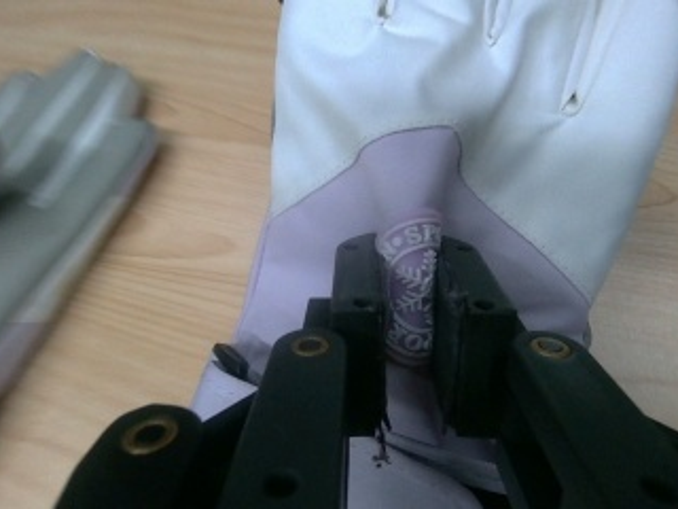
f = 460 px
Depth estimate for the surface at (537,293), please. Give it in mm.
108 mm
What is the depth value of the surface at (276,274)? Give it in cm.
12.0 cm
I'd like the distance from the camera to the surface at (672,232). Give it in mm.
160 mm
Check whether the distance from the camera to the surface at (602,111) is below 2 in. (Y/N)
N
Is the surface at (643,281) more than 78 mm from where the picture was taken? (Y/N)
Y
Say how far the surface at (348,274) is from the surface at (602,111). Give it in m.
0.066 m
